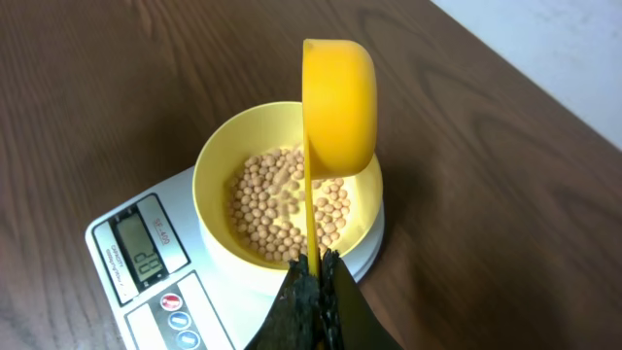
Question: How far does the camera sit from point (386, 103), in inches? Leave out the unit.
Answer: 13.5

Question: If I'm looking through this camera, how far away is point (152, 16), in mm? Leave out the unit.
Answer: 379

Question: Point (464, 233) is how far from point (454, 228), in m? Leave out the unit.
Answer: 0.009

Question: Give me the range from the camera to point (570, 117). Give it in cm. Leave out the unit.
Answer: 35.7

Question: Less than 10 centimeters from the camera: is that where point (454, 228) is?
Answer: nope

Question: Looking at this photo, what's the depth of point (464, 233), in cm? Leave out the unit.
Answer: 28.1

